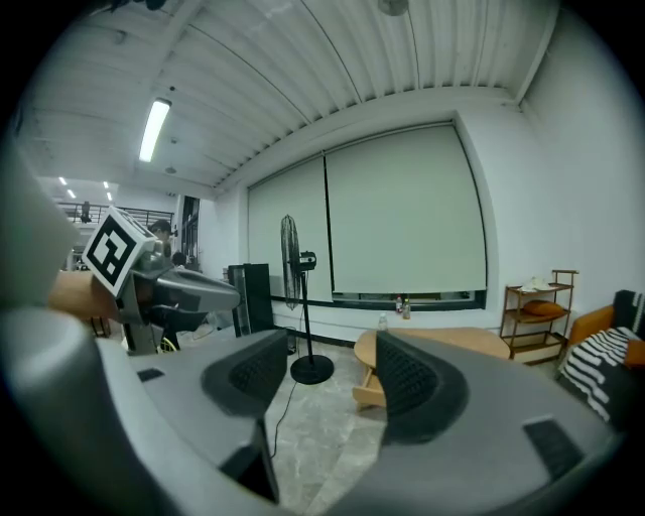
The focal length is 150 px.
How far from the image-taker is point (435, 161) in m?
1.34

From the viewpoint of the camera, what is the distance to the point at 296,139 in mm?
1877

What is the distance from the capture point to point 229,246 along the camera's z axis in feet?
8.87

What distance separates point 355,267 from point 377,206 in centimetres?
76.8

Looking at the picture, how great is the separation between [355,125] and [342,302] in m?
2.36

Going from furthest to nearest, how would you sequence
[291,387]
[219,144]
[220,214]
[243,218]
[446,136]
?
[220,214]
[243,218]
[219,144]
[446,136]
[291,387]

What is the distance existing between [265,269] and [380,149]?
7.351 feet

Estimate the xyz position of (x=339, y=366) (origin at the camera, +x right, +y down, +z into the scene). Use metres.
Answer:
(0.126, 1.078, 1.311)

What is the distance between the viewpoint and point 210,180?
271.8 centimetres

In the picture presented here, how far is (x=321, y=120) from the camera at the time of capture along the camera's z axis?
1.68 metres

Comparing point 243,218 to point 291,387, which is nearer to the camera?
point 291,387

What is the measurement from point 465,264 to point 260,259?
2.88m

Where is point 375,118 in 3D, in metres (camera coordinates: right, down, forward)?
(0.601, -1.699, 1.434)

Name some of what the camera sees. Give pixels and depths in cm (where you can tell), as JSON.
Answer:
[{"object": "table", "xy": [456, 340], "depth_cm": 77.0}, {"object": "open drawer", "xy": [370, 390]}]

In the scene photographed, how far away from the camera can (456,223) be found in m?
1.29

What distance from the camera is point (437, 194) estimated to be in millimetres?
1363

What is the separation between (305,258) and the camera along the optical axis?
1260mm

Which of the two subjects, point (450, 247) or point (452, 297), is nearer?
point (450, 247)
